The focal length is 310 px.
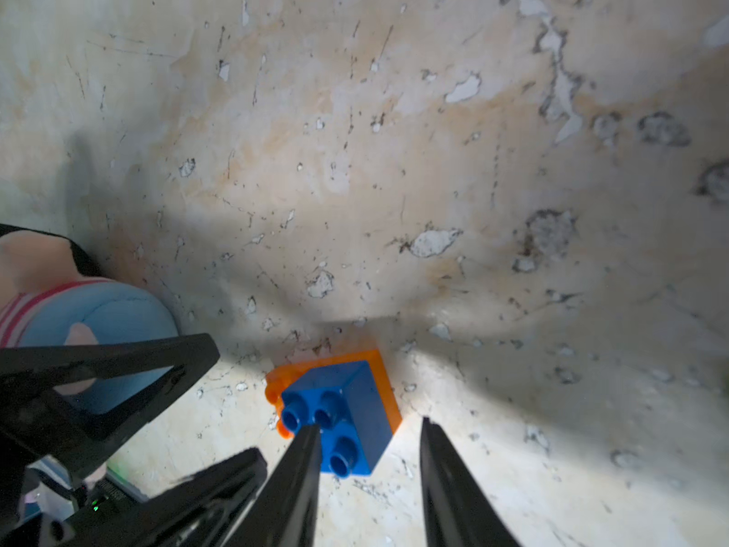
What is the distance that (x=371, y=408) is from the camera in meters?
0.112

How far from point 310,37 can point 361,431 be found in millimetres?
134

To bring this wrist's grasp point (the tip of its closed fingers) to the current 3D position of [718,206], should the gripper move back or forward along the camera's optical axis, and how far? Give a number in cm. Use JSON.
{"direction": "back", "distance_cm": 2.1}

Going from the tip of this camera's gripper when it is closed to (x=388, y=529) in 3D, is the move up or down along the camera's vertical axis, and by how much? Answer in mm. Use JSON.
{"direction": "down", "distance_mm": 64}

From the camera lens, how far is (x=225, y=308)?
0.171m

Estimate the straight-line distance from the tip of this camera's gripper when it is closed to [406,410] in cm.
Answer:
3.7

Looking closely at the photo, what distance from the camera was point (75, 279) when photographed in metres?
0.171

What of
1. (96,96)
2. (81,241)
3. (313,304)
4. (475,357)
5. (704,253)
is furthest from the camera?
(81,241)

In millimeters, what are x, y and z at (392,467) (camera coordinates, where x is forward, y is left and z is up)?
(138, -12, -80)

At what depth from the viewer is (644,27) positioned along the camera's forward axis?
0.242 ft

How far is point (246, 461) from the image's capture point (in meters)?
0.099

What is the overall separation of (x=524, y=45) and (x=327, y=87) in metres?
0.066

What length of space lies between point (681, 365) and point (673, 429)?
0.059ft

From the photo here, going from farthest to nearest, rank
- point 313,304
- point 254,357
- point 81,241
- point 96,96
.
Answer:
point 81,241 > point 96,96 > point 254,357 > point 313,304

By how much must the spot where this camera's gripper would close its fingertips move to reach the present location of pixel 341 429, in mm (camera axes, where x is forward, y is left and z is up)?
(6, 6, 1)

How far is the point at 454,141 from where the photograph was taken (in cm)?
9.8

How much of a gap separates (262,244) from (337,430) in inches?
3.38

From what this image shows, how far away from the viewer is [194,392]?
0.204 m

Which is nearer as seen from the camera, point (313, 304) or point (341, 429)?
point (341, 429)

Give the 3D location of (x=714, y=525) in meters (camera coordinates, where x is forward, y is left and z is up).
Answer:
(0.089, -0.098, -0.066)

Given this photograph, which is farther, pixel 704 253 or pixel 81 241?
pixel 81 241

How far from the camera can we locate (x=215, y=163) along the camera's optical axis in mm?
151

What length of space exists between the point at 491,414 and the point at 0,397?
164 mm

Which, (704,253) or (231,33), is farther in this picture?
(231,33)

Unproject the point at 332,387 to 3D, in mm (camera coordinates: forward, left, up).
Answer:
(102, 10, -35)

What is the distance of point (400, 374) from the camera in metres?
0.126

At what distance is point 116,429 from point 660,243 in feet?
0.660
